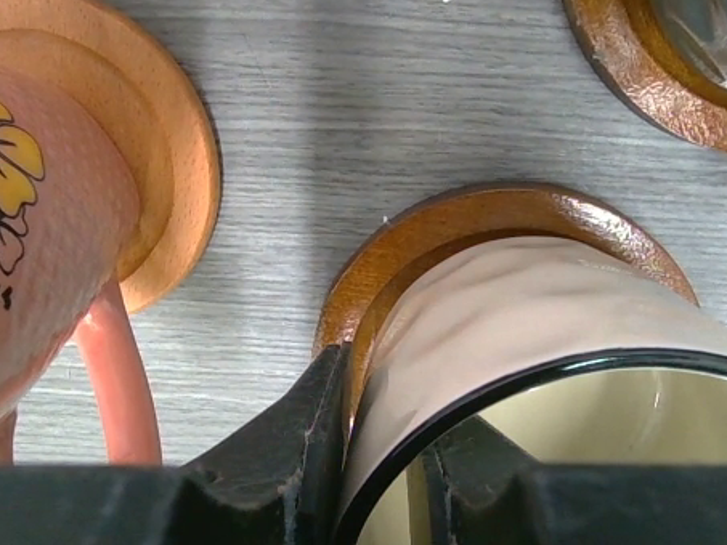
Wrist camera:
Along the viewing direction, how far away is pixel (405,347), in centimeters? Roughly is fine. I'd say 13 cm.
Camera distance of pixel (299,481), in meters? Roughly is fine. The camera is 0.07 m from pixel (299,481).
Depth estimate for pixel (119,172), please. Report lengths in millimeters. Looks like 155 mm.
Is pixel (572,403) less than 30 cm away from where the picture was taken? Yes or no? Yes.
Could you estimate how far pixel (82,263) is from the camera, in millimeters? 122 mm from the camera.
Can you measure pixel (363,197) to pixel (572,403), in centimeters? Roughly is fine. About 8 cm, straight-line.
